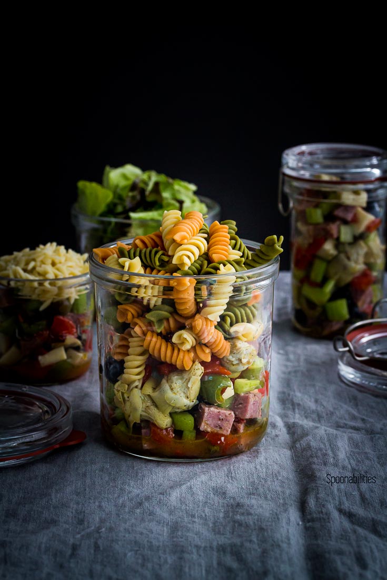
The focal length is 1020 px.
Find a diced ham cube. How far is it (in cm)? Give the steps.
Position in the image: (215, 419)
Edge pixels: (197, 414), (232, 425)
Size in pixels = √((232 − 197)² + (425 − 414)²) = 37 px
Actual size ≈ 2.0 cm
Depth = focal length × actual size / size in pixels = 1020 × 2.0 / 37 = 55.1 cm
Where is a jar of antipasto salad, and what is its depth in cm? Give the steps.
Position in the image: (186, 339)
Edge pixels: (180, 460), (192, 211)
Size in pixels = √((192 − 180)² + (460 − 211)²) = 249 px
Actual size ≈ 13.8 cm
Depth = focal length × actual size / size in pixels = 1020 × 13.8 / 249 = 56.5 cm
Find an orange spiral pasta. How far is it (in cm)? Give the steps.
Position in the image: (168, 352)
Edge pixels: (145, 339), (191, 365)
Size in pixels = √((191 − 145)² + (365 − 339)²) = 53 px
Actual size ≈ 2.9 cm
Depth = focal length × actual size / size in pixels = 1020 × 2.9 / 53 = 55.8 cm
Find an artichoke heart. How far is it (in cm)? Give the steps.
Position in the image: (178, 390)
Edge pixels: (158, 408), (203, 368)
Size in pixels = √((203 − 158)² + (408 − 368)²) = 60 px
Actual size ≈ 3.3 cm
Depth = focal length × actual size / size in pixels = 1020 × 3.3 / 60 = 56.1 cm
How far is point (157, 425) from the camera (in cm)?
56.6
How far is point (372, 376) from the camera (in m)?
0.667
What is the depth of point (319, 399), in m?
0.670
